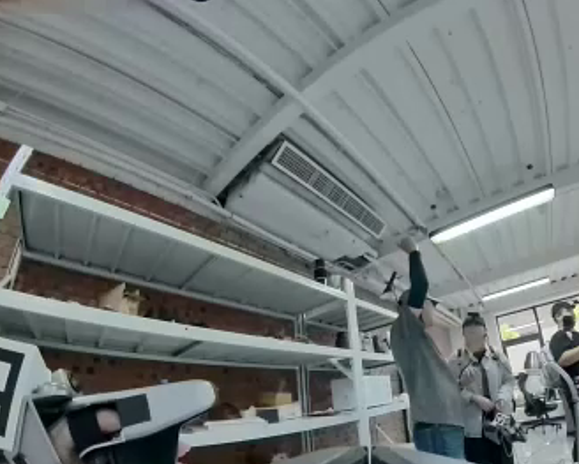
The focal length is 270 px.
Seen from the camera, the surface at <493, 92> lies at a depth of 154 centimeters.
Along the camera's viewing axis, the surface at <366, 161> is 189 centimeters out.
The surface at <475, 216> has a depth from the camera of 205 centimeters.
